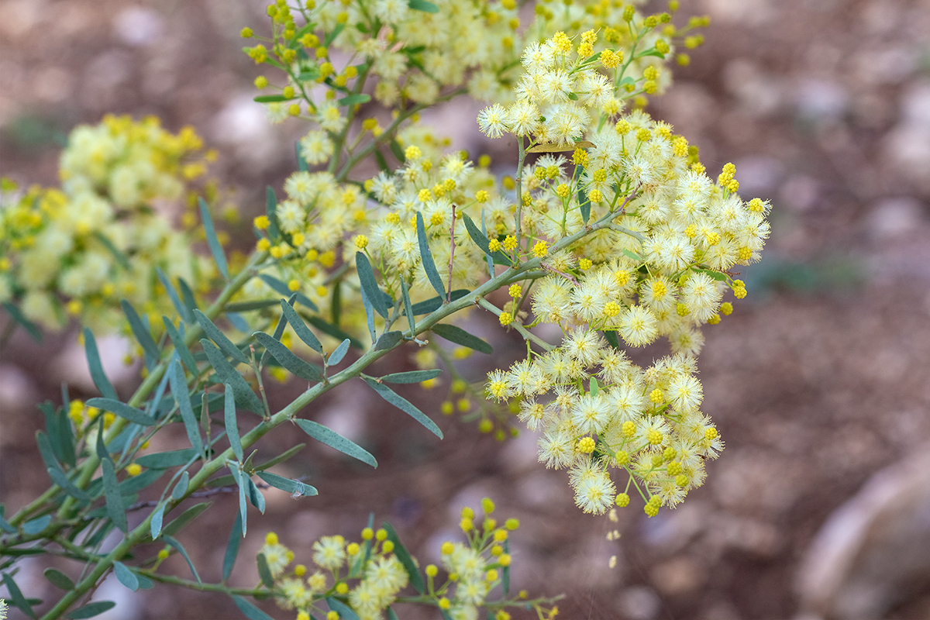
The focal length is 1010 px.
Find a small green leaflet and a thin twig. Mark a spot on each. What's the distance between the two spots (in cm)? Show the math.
Small green leaflet: at (428, 257), depth ≈ 26.7 cm
Thin twig: at (451, 254), depth ≈ 27.0 cm
Gap in the image plane ≈ 0.6 cm
Depth gap = 27.0 - 26.7 = 0.3 cm
Distance = √(gap in the image plane² + depth gap²) = √(0.6² + 0.3²) = 0.7 cm
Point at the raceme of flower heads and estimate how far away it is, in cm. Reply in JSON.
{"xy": [620, 291], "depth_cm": 26.5}
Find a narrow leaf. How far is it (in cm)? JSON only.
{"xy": [186, 407], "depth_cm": 28.5}
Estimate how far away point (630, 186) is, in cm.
26.8
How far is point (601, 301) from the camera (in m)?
0.260
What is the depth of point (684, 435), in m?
0.264
